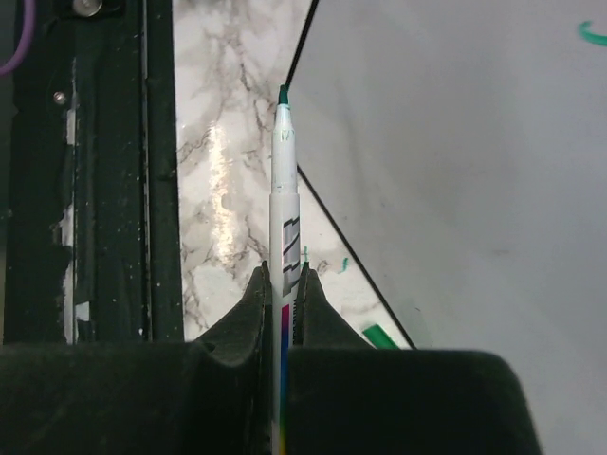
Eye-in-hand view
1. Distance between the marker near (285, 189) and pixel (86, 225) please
Close to 11.4 inches.
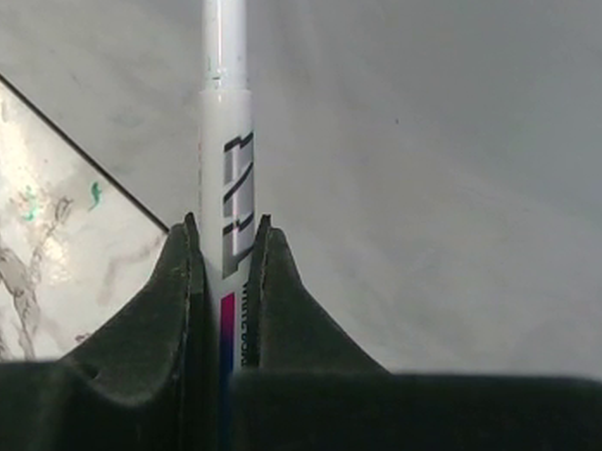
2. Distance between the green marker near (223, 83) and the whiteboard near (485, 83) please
Close to 2.4 inches.
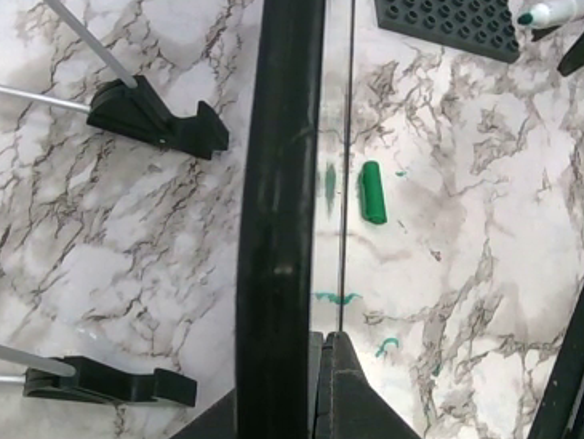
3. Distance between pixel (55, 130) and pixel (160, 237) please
Close to 3.1 inches.
